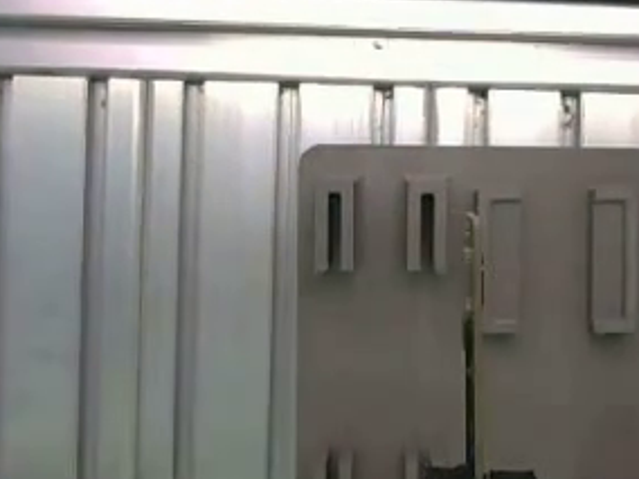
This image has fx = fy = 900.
Q: In the actual world, the spot at pixel (250, 385) is how far from the grey fixture plate at (541, 401), in inches? Leave out the unit.
A: 4.8
Q: please estimate depth for the spot at pixel (561, 313)
(Unit: inches) Leave out the unit.
A: 14.4
Q: What's the depth to the grey fixture plate at (541, 401), in inches? Leave out the unit.
A: 14.5
